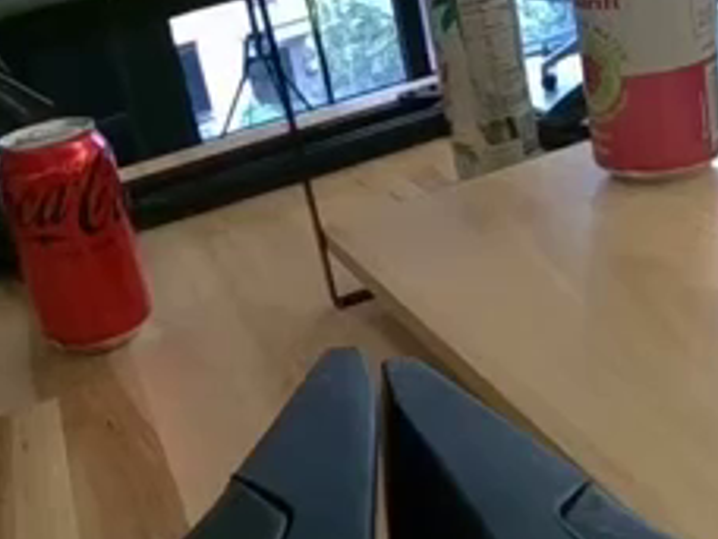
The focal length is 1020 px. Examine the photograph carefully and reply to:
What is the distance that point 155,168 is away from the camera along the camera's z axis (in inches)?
32.75

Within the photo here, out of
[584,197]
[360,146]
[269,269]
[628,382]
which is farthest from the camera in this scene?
[360,146]

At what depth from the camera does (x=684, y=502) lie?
0.305 metres

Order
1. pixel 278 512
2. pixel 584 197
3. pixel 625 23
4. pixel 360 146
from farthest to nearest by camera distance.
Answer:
1. pixel 360 146
2. pixel 584 197
3. pixel 625 23
4. pixel 278 512

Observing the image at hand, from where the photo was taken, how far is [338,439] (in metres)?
0.082

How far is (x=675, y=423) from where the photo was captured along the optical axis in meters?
0.341

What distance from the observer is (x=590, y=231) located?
1.604ft

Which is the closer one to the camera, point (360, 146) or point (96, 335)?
point (96, 335)

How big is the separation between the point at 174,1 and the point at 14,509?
0.798m

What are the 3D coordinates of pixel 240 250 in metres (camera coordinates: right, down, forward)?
(-0.080, -0.013, 0.681)

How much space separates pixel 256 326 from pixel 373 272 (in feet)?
0.333

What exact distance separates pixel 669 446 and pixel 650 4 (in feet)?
0.762

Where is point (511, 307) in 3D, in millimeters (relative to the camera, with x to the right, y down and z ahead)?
(64, 15, 437)

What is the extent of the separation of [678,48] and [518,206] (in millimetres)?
111

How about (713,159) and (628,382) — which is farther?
(713,159)

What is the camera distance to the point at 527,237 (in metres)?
0.496

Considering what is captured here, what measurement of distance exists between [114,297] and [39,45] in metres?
0.632

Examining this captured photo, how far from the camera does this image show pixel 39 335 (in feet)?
2.015

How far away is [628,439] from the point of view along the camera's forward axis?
33.7 cm

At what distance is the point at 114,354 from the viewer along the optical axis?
22.44 inches

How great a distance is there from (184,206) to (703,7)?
0.410 meters

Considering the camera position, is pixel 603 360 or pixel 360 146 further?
pixel 360 146

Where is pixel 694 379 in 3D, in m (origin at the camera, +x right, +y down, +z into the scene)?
(0.115, 0.038, 0.362)
